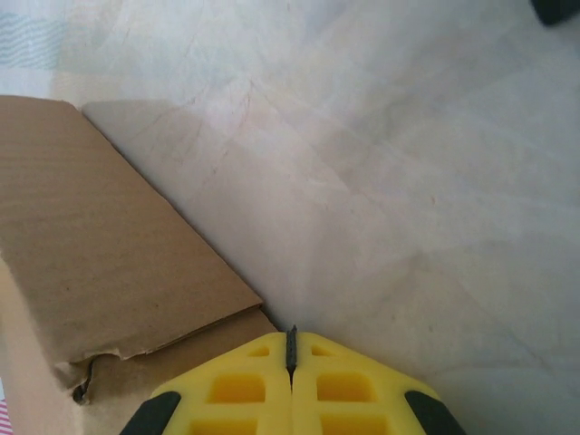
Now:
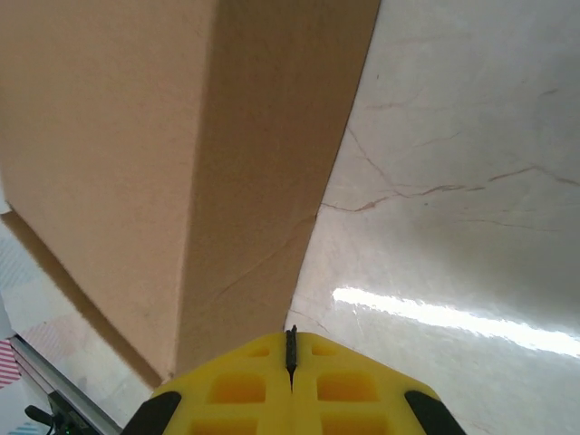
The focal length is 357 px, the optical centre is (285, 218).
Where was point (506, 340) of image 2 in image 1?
out of view
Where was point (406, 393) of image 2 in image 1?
on the gripper
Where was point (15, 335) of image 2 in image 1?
out of view
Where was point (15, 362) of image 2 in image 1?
out of view
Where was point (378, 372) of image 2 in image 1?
on the gripper
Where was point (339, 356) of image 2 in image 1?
on the gripper
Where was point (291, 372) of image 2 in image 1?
on the gripper
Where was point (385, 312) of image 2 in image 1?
out of view
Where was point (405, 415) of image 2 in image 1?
on the gripper
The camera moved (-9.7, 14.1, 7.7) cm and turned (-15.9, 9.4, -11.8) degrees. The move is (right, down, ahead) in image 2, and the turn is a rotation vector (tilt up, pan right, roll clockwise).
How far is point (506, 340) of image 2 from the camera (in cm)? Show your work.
Same point in image 1: out of view, so can't triangulate
Depth by eye ≈ 10.1 cm
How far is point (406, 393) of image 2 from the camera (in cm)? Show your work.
Same point in image 1: it moves with the camera, so can't triangulate
Depth by eye ≈ 6.1 cm
